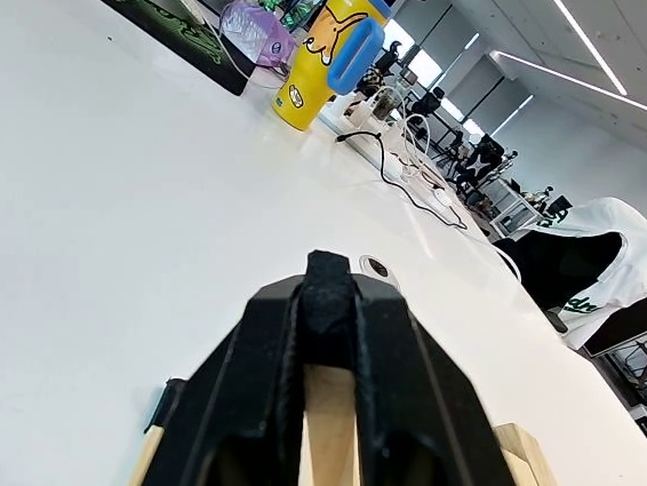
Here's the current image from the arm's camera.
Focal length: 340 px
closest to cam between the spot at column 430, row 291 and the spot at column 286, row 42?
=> The spot at column 430, row 291.
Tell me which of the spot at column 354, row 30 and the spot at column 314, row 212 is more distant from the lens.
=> The spot at column 354, row 30.
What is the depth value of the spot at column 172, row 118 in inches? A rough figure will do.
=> Around 13 inches.
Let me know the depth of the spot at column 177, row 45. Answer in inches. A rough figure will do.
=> Around 19 inches.
